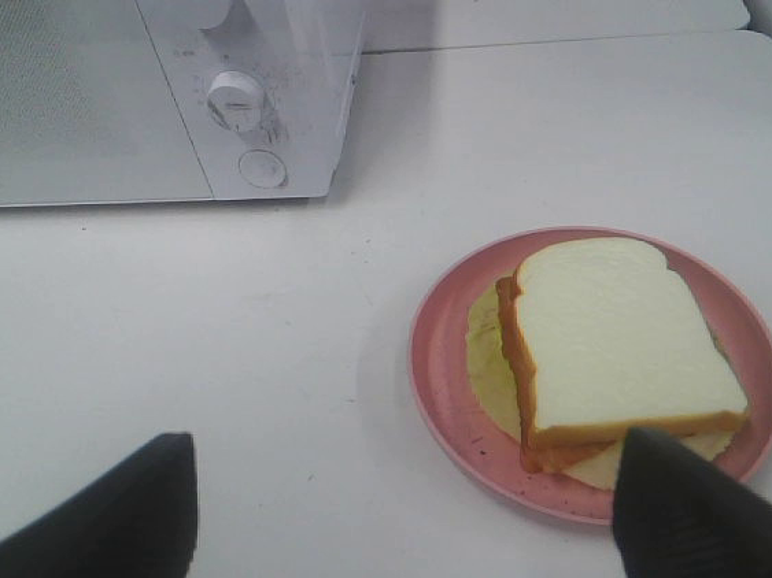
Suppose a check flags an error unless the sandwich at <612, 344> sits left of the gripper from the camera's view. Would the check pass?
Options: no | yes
no
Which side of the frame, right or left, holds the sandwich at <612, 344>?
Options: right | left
right
